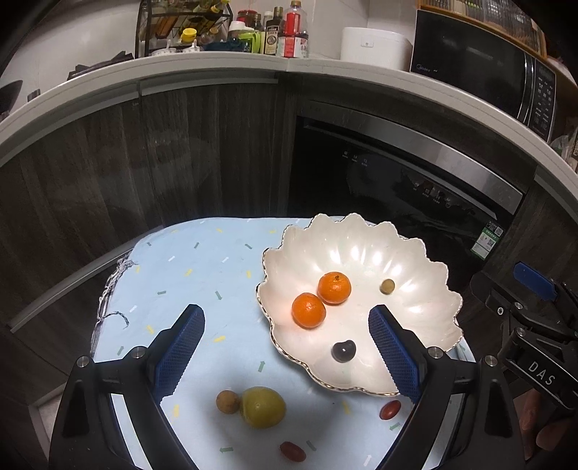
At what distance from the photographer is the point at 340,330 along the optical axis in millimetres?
270

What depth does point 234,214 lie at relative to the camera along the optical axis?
0.648m

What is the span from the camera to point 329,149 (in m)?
0.517

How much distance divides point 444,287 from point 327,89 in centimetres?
49.0

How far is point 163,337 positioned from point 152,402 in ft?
0.113

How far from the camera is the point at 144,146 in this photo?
1.128 feet

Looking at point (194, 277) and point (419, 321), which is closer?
point (419, 321)

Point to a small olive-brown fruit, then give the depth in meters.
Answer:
(387, 286), 0.311 meters

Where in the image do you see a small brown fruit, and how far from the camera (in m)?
(227,401), 0.183 m

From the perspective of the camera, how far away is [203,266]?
1.117ft

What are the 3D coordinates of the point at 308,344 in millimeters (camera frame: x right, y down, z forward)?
(29, 118, 251)

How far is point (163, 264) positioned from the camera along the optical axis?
33.3 cm

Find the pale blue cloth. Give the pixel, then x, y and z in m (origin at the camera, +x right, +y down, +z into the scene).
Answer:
(202,274), at (-0.127, 0.044, 0.328)

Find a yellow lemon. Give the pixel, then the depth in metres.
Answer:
[262,407], 0.165 metres

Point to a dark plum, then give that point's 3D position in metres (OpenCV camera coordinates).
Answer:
(344, 351), at (0.069, 0.121, 0.229)

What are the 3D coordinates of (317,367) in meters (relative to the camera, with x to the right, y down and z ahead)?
(0.036, 0.131, 0.213)

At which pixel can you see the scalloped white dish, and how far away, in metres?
(415, 318), 0.274 metres

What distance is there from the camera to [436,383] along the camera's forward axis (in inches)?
1.98

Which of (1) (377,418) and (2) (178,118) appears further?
(2) (178,118)

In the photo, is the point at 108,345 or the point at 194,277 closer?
the point at 108,345

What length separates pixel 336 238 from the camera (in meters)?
0.356

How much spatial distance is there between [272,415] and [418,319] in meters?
0.240

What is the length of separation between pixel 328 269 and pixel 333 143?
334 mm
